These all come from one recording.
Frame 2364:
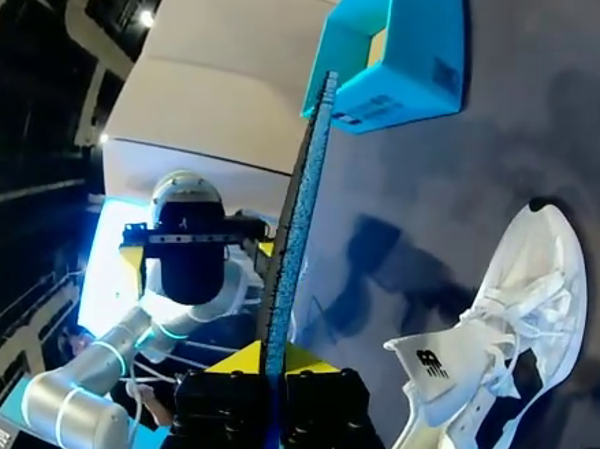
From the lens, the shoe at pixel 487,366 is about 14.3 centimetres away.
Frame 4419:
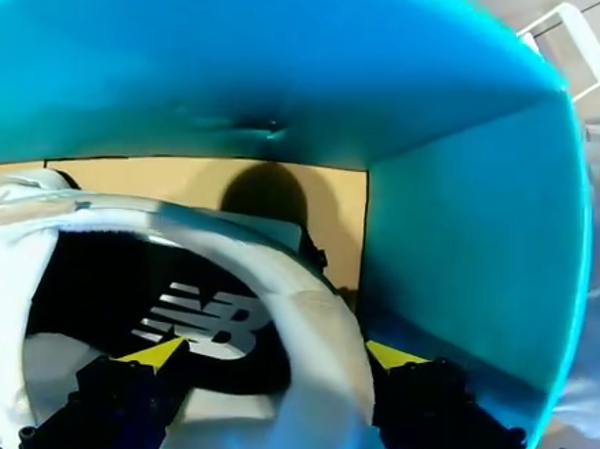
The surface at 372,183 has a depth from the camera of 17.0 centimetres.
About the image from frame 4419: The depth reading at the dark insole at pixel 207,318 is 10.8 centimetres.
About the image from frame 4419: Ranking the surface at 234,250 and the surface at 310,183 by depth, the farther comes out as the surface at 310,183.
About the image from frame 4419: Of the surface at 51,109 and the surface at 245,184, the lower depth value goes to the surface at 51,109.
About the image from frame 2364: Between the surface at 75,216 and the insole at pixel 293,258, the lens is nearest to the insole at pixel 293,258.
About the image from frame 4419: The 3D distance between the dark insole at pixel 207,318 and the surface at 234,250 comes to 5.3 centimetres.
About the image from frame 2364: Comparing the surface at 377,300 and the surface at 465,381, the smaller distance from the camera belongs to the surface at 465,381.
